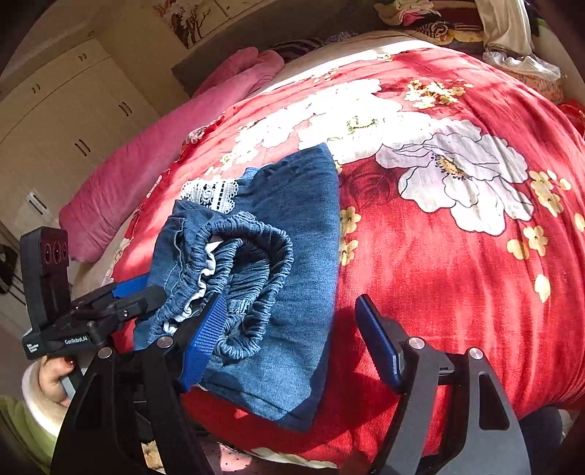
<question>If you measured from the camera, would the point at (x=232, y=285) or the point at (x=425, y=332) be closer? Tell me briefly.</question>
<answer>The point at (x=425, y=332) is the nearer one.</answer>
<question>Tell me the distance from the camera to the point at (x=128, y=103). Use inches. Tell me briefly.</question>
<answer>Maybe 72.9 inches.</answer>
<question>What's the z-distance of the point at (x=467, y=149) from the camera in inches? Tell me briefly.</question>
<answer>Roughly 5.6 inches.</answer>
<question>what is distance of the point at (x=474, y=308) to the camera
Use inches. Tell me briefly.</question>
<answer>Approximately 3.5 inches.</answer>
<question>What depth does the camera see the point at (x=233, y=377) at in inches? Tell me briefly.</question>
<answer>About 5.0 inches from the camera.</answer>
<question>please estimate depth for the point at (x=275, y=62)
Use inches. Tell me briefly.</question>
<answer>That's 41.8 inches.</answer>
